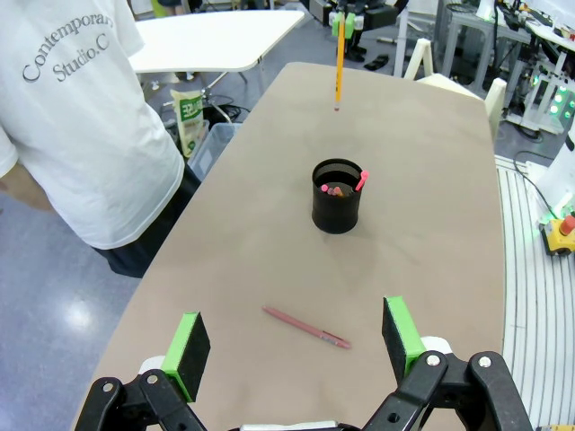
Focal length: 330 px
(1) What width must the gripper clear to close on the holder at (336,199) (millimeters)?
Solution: Looks like 74 mm.
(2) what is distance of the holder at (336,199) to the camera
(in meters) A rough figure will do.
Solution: Around 0.48 m.
